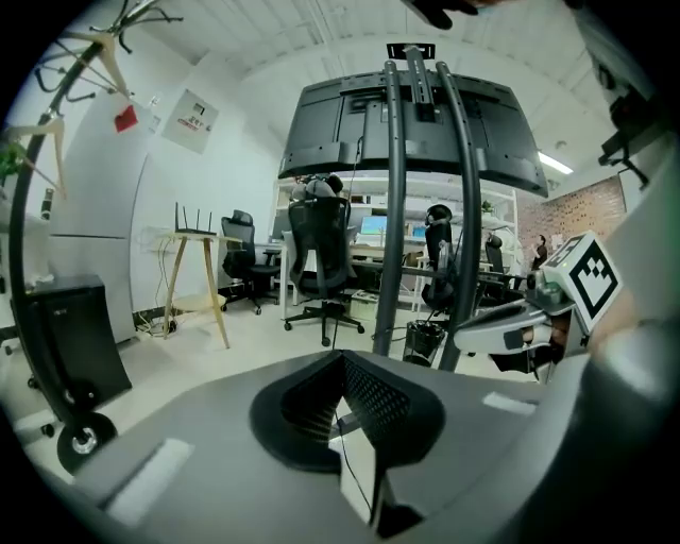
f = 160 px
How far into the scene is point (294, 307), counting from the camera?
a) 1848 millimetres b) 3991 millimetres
a
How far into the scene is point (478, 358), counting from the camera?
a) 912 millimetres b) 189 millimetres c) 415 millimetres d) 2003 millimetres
a
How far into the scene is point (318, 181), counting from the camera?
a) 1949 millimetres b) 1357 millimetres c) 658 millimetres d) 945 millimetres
d
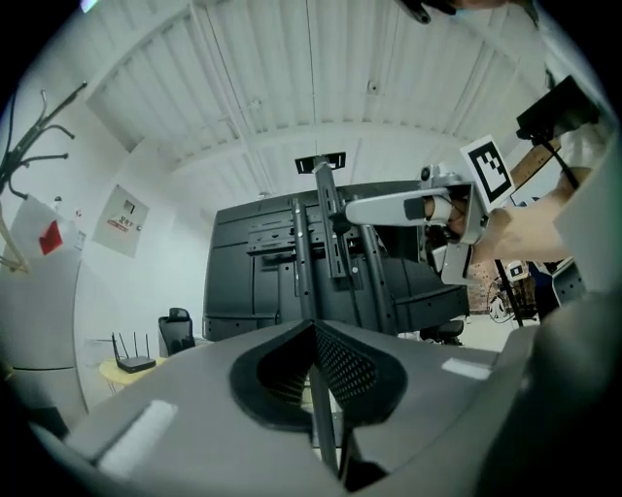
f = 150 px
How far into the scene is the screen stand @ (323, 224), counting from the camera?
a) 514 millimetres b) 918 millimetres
a
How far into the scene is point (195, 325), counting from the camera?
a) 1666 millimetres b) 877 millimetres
a
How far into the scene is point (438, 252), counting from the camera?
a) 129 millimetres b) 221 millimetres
a
